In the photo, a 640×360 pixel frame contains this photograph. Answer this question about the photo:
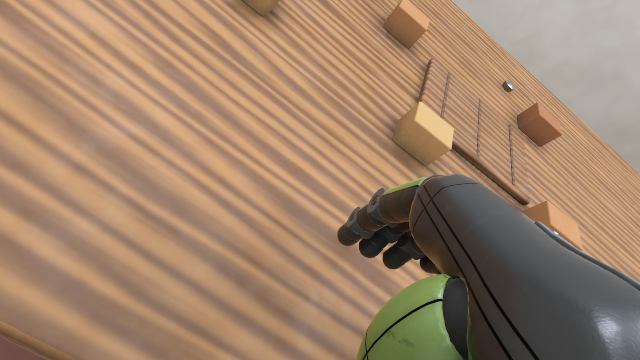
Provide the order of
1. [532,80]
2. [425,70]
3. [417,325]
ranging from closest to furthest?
1. [417,325]
2. [425,70]
3. [532,80]

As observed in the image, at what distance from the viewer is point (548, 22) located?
265.8 centimetres

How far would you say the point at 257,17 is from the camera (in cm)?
46.8

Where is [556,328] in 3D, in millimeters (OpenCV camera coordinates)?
(45, 28, 65)

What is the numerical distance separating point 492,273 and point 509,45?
11.055 ft

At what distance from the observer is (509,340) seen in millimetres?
70

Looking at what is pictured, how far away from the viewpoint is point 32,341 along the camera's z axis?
206 millimetres

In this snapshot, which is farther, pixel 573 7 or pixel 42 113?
pixel 573 7

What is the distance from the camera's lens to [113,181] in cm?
27.1

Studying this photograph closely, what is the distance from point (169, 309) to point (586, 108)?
373.5cm

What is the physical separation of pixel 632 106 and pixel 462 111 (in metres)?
3.279

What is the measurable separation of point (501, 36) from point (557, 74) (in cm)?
58.3

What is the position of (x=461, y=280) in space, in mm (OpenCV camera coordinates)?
(39, 27, 94)

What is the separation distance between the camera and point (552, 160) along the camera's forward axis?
0.779m

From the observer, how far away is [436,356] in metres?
0.087

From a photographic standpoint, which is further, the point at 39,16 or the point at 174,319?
the point at 39,16

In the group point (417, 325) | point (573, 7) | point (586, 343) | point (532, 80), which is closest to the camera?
point (586, 343)

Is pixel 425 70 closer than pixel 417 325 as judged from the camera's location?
No

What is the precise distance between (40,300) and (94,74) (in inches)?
7.63

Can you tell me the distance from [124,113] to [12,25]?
11.3cm

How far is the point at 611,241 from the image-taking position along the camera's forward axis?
73.1cm

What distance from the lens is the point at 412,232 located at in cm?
12.6

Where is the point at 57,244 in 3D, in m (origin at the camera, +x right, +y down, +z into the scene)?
(-0.178, 0.044, 0.233)
